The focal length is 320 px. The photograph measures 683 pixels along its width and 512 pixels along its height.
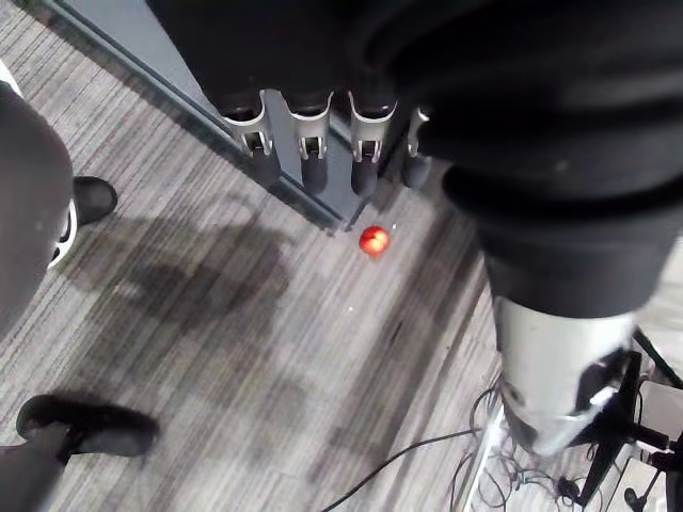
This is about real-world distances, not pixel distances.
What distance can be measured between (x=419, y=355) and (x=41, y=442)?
691mm

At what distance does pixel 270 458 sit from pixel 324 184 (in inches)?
26.31

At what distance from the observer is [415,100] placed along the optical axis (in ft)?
0.216

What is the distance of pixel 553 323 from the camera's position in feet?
0.267

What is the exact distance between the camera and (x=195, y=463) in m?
0.602

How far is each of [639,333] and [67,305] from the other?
1.598m

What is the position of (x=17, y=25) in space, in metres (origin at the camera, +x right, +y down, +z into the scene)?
(-0.477, -0.344, 0.445)

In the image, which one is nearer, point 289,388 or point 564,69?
point 564,69

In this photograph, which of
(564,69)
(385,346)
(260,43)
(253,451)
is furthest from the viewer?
(385,346)

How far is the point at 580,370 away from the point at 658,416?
1.479 meters

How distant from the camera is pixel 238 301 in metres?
0.611

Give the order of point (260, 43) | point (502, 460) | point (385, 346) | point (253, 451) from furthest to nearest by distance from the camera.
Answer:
point (502, 460)
point (385, 346)
point (253, 451)
point (260, 43)

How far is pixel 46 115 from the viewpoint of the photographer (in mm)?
469

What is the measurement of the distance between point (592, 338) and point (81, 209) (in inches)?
24.35

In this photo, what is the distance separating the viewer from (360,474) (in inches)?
29.79

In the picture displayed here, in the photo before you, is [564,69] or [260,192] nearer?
[564,69]

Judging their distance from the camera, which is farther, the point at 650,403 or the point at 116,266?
the point at 650,403

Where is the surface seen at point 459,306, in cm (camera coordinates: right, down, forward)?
(28.2, 10.6, 85.3)

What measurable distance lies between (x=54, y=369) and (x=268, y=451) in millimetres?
395

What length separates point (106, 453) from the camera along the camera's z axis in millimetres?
518

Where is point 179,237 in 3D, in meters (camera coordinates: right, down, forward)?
(-0.294, -0.050, 0.556)

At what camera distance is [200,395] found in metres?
0.597

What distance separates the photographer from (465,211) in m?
0.076
